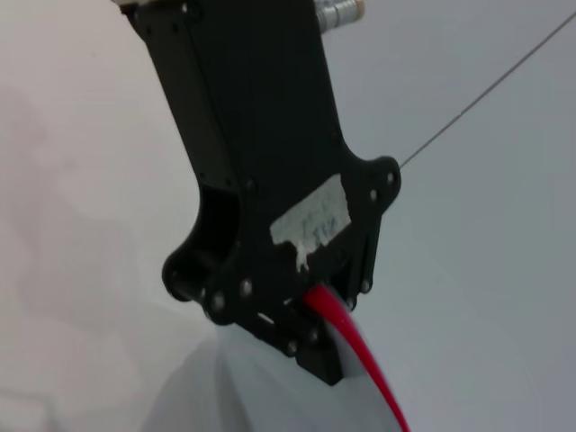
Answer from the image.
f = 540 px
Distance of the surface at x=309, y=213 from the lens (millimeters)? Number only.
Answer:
139
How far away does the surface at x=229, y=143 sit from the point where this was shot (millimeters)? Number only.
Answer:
121
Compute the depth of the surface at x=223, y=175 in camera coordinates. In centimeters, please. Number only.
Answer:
13
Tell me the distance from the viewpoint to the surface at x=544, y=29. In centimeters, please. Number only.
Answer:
41
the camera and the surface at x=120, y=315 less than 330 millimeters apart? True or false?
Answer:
True
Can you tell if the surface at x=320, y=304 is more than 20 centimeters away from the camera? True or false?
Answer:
False
